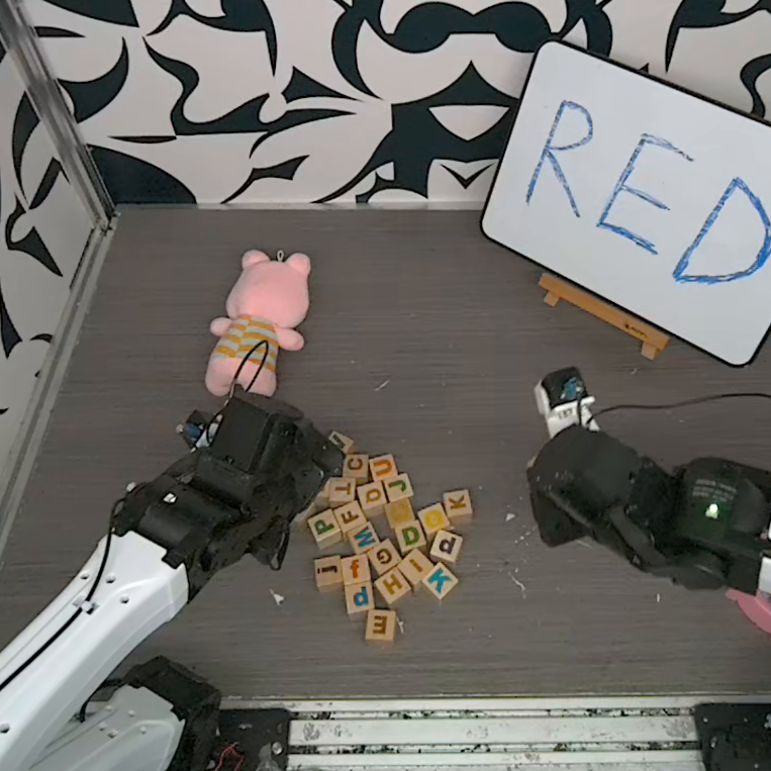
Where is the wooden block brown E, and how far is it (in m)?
(380, 624), 0.809 m
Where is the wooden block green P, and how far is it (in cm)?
(324, 527), 87.4 cm
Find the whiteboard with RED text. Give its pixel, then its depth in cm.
(699, 218), 95.1 cm
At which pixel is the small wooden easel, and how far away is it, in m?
(653, 339), 1.019 m
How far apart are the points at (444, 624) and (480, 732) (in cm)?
10.7
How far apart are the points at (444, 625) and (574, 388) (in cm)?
35.1
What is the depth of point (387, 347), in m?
1.056
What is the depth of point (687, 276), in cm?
98.7
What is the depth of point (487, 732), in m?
0.770
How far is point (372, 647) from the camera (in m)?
0.817
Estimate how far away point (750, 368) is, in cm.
97.3
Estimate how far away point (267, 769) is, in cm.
73.9
